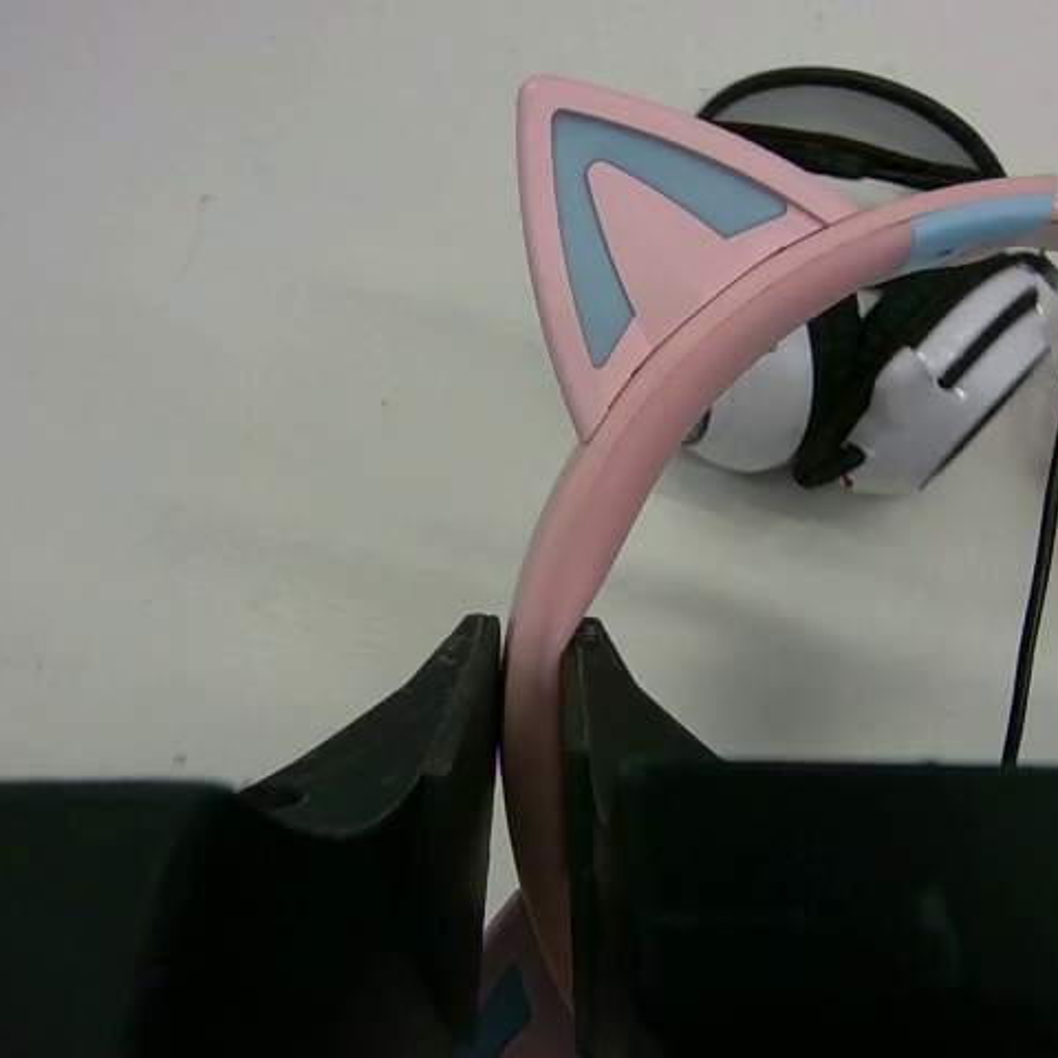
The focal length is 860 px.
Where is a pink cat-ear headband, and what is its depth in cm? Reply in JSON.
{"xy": [686, 247], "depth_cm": 12.8}
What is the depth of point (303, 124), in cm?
38.0
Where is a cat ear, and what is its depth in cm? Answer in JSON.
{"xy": [653, 208], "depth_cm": 12.9}
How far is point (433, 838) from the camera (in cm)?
7.6
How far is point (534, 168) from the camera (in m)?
0.13
